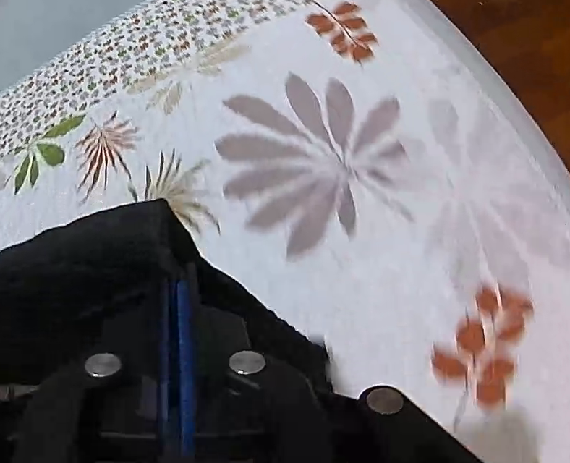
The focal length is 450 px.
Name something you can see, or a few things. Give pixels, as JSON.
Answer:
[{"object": "pants", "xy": [27, 314]}]

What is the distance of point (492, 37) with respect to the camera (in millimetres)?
979

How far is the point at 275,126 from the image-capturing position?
393mm

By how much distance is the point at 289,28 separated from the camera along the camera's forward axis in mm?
451

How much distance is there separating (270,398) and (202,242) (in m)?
0.292

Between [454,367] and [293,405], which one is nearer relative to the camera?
[293,405]

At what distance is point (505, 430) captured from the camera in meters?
0.246

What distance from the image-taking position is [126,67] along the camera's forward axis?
50.3 centimetres

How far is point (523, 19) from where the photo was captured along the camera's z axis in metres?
0.973

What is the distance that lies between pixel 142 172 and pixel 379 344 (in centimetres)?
27.5

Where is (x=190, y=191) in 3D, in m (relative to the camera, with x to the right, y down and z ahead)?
(-0.084, -0.036, 0.390)

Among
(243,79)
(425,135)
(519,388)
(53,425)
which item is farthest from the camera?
(243,79)

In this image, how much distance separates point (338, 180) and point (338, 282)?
0.278 feet

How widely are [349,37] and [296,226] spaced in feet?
0.700

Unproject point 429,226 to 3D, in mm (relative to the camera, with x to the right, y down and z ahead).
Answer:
(108, 0, 319)

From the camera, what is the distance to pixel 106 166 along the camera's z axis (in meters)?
0.435

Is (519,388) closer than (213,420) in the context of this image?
No

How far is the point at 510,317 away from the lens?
0.277 metres
